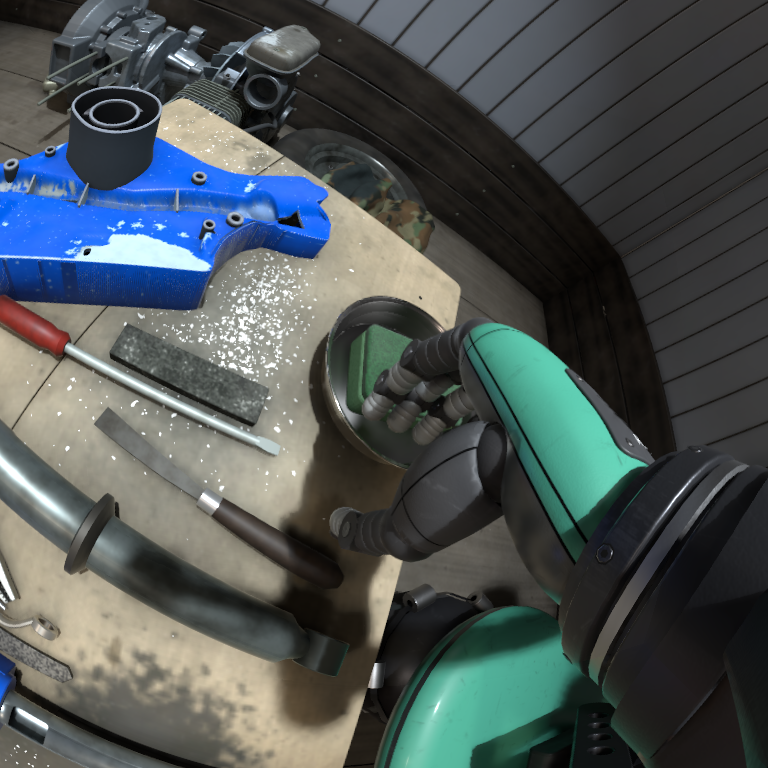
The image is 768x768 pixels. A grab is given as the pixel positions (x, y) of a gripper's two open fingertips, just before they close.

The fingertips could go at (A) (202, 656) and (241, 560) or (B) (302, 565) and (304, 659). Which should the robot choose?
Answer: A

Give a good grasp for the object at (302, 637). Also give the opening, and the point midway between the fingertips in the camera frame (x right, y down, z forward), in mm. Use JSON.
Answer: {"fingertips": [[194, 644], [228, 564]], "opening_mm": 56, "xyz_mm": [-102, 130, 184]}

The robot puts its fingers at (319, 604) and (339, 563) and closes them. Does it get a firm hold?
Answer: No

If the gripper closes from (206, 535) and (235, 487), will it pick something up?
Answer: Yes

